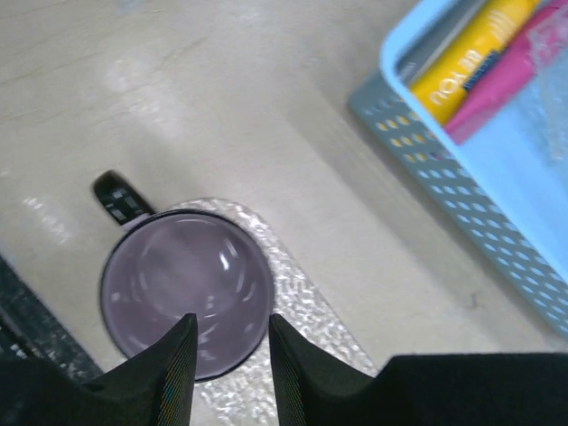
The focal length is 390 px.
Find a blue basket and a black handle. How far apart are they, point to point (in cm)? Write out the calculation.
Blue basket: at (529, 202), depth: about 30.2 cm
Black handle: at (127, 208), depth: about 20.2 cm
Offset across the image: about 28.4 cm
Depth offset = 30.2 - 20.2 = 10.0 cm
Total distance = sqrt(offset across the image^2 + depth offset^2) = sqrt(28.4^2 + 10.0^2) = 30.1 cm
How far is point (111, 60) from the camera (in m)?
0.272
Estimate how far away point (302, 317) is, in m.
0.297
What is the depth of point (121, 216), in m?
0.202
